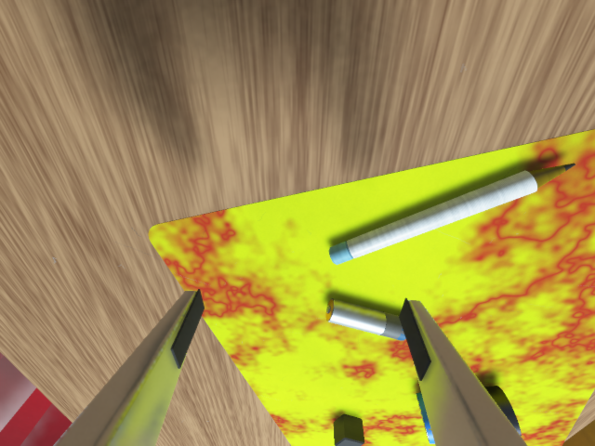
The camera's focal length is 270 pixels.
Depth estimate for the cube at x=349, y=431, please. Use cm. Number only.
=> 24.7
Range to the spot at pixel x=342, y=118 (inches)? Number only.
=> 4.5
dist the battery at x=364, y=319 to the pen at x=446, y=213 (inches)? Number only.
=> 3.1
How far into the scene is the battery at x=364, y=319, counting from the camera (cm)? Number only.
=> 16.5
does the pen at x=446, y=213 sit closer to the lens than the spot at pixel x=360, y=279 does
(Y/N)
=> Y
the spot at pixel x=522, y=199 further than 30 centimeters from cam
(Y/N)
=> N
